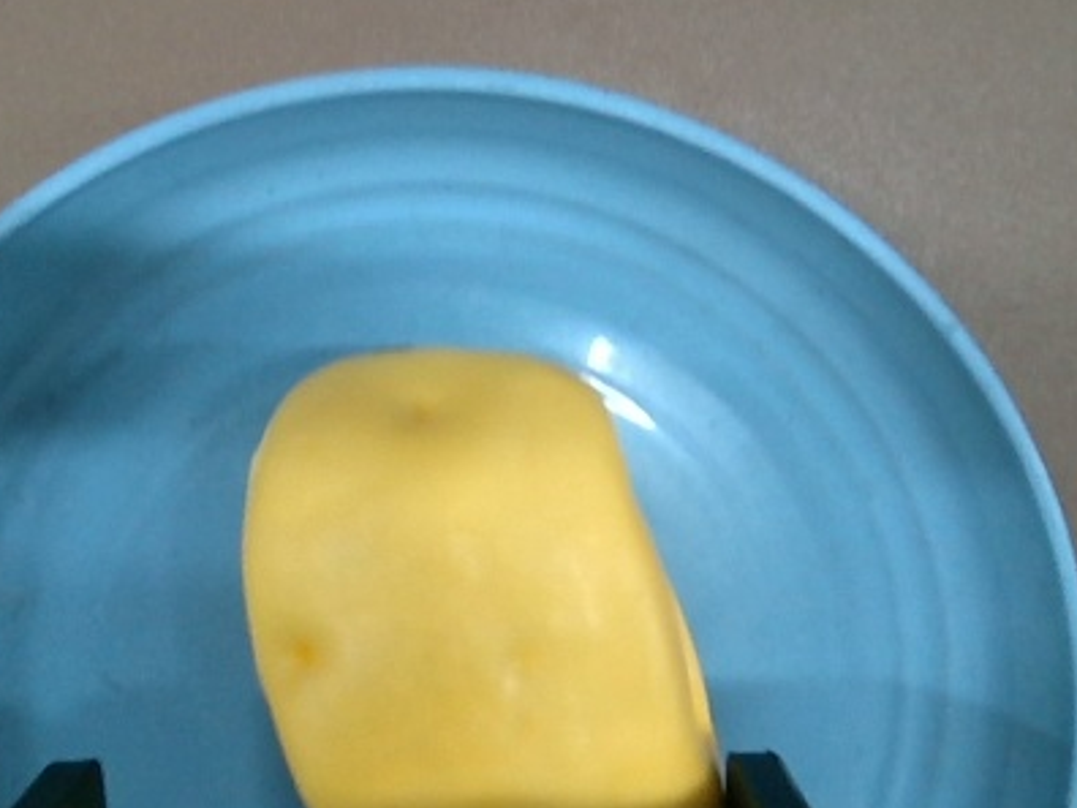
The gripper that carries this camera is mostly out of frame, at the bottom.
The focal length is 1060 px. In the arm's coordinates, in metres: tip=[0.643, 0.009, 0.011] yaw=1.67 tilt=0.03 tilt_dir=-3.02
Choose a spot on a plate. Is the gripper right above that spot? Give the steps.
Plate: at (6, 580)
Going straight down, the gripper lands at: (418, 784)
Offset right in the picture ~ -0.064 m
Offset up in the picture ~ 0.033 m
Picture right, in the arm's axes = (cos(yaw), sin(yaw)) = (cos(1.67), sin(1.67)) = (-0.099, 0.995)
Picture up, in the arm's axes = (-sin(yaw), cos(yaw)) = (-0.995, -0.099)
Move = offset right * picture right + offset up * picture up = -0.064 * (-0.099, 0.995) + 0.033 * (-0.995, -0.099) = (-0.026, -0.067) m
Goal = tip + move = (0.643, 0.009) + (-0.026, -0.067) = (0.617, -0.058) m
Distance to move = sqrt((-0.026)**2 + (-0.067)**2) = 0.072 m
Lined up (within 0.02 m)? 0.072 >= 0.02, so no
